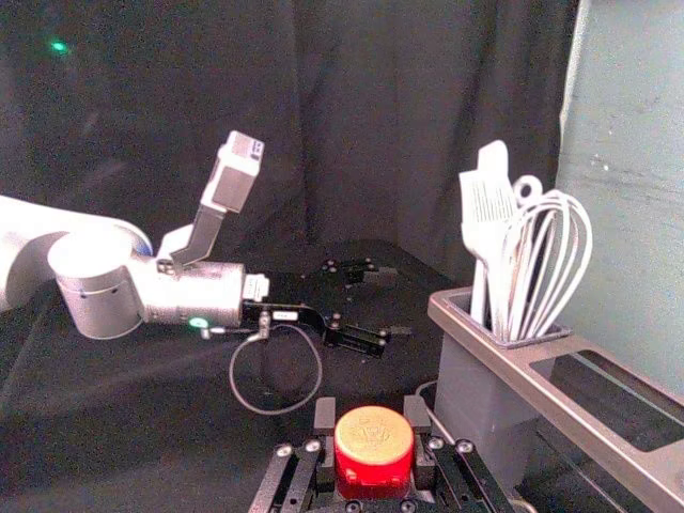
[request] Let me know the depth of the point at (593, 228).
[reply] 76.6 cm.
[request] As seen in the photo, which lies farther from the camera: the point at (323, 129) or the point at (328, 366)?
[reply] The point at (323, 129).
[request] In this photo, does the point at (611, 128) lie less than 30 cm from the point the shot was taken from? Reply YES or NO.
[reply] NO.
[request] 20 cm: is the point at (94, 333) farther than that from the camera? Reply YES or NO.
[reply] YES.
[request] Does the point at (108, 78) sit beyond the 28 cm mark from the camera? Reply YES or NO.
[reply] YES.
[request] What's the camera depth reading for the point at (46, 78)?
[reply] 62.2 cm.
